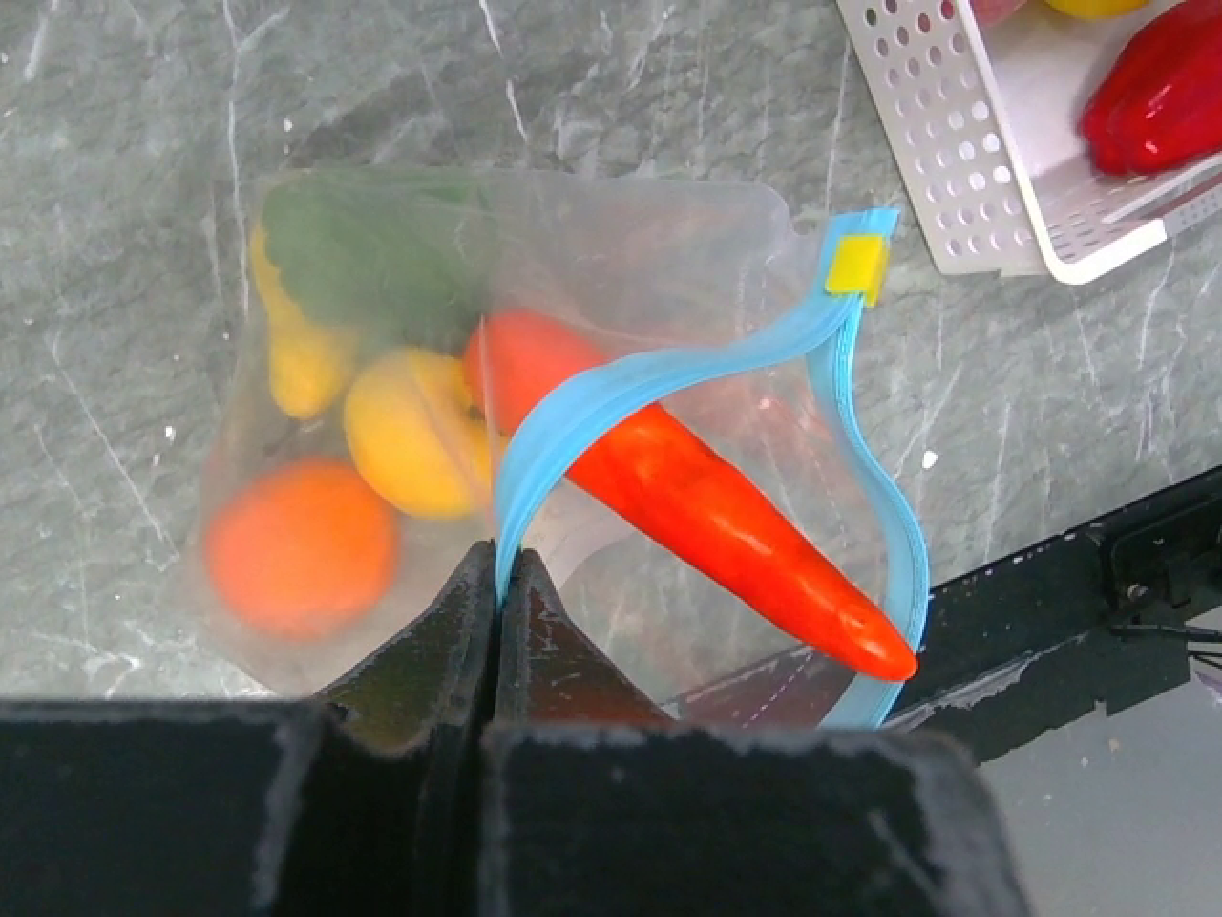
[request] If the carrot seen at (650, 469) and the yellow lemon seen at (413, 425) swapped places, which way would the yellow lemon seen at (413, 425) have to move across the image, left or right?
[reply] right
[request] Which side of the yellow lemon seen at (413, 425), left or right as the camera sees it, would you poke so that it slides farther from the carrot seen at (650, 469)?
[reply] right
